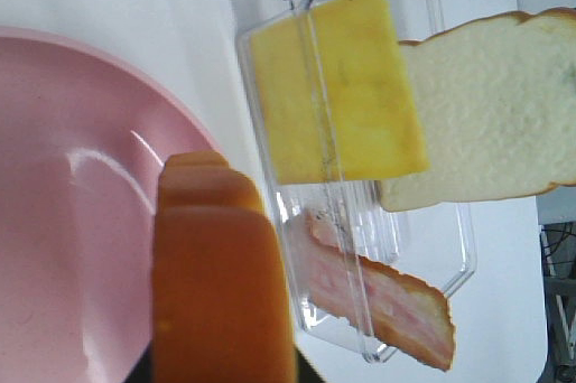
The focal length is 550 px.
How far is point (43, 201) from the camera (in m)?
0.210
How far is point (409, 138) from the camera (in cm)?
23.9
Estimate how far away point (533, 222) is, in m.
0.610
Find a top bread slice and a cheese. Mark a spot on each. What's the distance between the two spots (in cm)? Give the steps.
Top bread slice: pixel (494, 81), depth ≈ 30.8 cm
Cheese: pixel (374, 128), depth ≈ 24.6 cm
Offset across the image ≈ 9.1 cm
Depth offset = 30.8 - 24.6 = 6.2 cm
Distance = √(offset across the image² + depth offset²) = √(9.1² + 6.2²) = 11.0 cm
